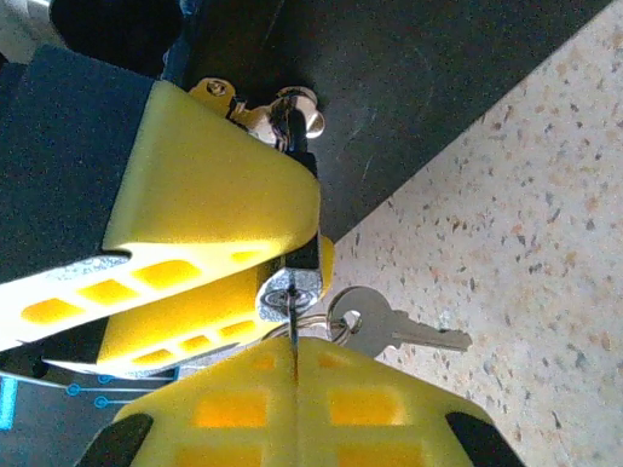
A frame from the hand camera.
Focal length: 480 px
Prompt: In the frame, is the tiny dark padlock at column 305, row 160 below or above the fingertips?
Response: above

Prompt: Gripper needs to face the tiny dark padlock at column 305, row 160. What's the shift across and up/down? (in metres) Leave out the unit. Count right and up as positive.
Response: 0.002, 0.031

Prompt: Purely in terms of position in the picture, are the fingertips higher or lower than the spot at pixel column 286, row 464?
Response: higher

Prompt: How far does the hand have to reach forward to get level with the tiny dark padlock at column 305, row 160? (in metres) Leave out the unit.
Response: 0.029

